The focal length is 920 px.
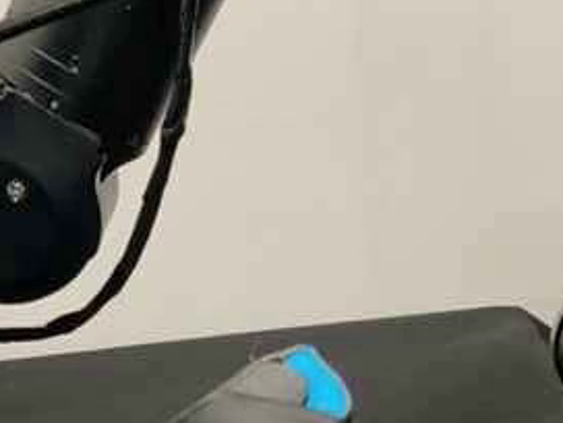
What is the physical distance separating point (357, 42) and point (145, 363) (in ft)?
0.933

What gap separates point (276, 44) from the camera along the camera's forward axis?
0.681 meters

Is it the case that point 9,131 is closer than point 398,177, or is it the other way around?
point 9,131

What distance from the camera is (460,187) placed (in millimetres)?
721

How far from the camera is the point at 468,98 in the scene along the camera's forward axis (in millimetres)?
705

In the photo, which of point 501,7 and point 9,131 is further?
point 501,7

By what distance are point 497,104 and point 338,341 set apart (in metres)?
0.208

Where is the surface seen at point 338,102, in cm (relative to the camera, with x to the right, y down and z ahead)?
(4.0, -7.9, 69.5)

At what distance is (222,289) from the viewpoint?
2.377 feet

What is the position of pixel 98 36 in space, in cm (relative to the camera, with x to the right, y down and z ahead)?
(-4.9, -4.7, 24.9)

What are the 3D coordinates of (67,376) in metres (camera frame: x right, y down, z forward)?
(-0.165, 0.127, 0.693)

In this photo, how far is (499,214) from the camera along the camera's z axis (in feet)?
2.395

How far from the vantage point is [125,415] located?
0.618m

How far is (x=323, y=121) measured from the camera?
698 mm

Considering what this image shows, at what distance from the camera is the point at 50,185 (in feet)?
0.822

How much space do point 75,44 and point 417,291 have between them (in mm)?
525

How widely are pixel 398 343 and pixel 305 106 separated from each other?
0.613 feet

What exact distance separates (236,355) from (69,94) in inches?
18.48

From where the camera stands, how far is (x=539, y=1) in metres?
0.693
